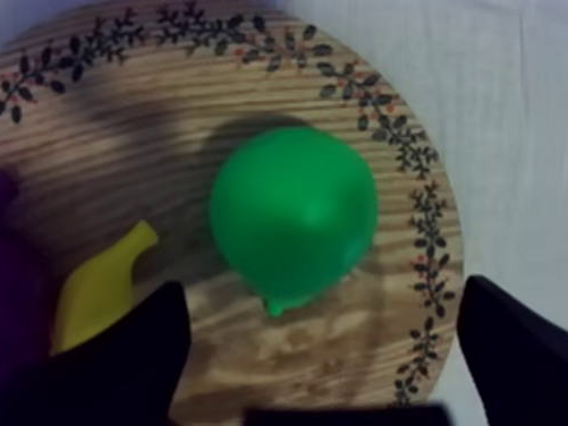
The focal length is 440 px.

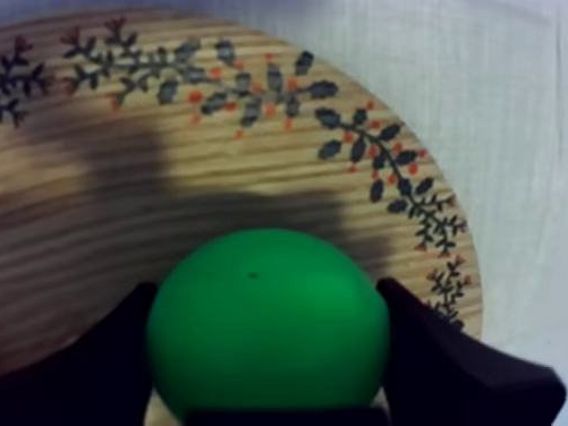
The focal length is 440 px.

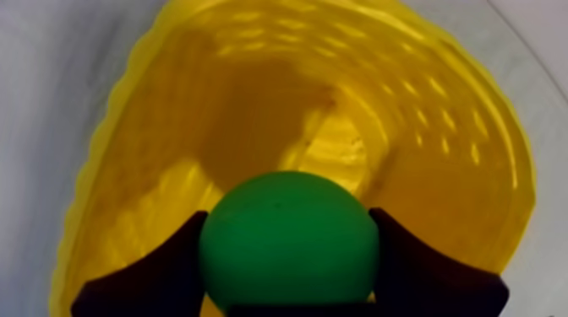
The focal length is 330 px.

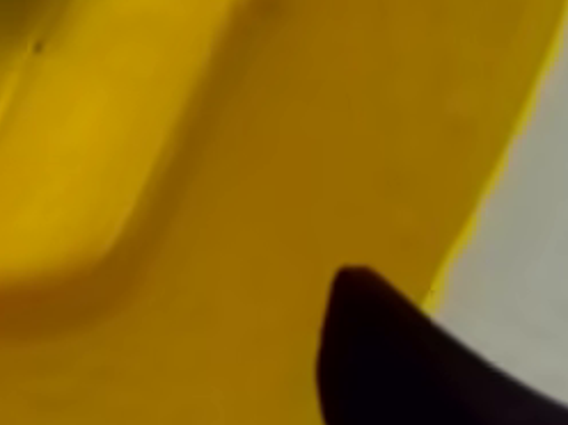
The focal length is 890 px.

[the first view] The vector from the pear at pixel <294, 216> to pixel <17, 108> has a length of 13.7 cm.
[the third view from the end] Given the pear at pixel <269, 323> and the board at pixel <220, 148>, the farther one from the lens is the board.
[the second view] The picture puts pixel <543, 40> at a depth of 18.3 cm.
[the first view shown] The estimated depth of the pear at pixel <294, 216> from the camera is 16.9 cm.
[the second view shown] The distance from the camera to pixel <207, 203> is 13.6 cm.
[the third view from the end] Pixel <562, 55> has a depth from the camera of 19.0 cm.
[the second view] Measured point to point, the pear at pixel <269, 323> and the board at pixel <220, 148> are 5.7 cm apart.
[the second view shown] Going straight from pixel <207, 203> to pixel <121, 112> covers 3.9 cm.
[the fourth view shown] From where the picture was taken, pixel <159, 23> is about 25.8 cm away.
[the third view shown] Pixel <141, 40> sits 19.0 cm from the camera.
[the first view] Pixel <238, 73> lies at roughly 19.2 cm from the camera.
